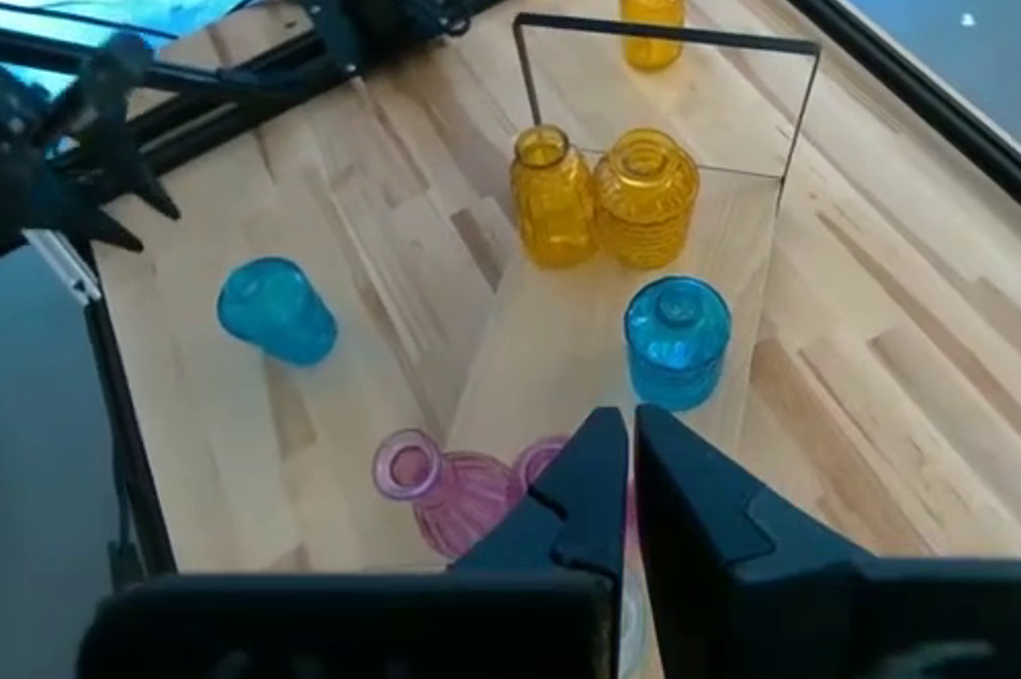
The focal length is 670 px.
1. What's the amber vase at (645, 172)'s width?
6.3 centimetres.
